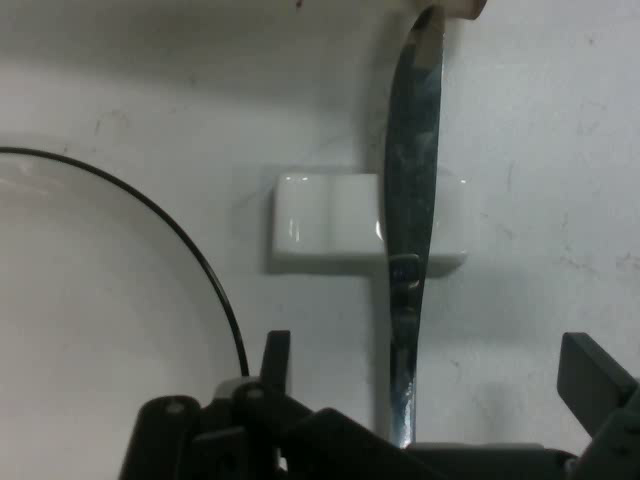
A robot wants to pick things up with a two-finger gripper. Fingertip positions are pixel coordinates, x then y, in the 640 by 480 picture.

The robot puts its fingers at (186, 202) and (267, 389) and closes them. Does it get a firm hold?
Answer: No

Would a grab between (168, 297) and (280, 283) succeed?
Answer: Yes

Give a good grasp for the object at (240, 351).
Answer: [[193, 309], [257, 276]]

